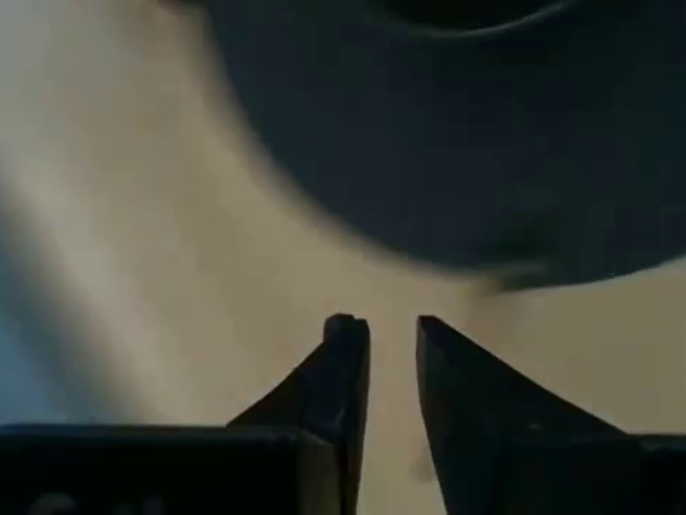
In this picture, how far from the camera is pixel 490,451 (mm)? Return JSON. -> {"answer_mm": 61}
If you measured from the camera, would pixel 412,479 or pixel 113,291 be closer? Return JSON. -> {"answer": "pixel 412,479"}
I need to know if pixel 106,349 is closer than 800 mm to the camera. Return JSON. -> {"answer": true}
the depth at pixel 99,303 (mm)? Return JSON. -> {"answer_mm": 461}
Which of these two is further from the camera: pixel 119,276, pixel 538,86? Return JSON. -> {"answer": "pixel 119,276"}
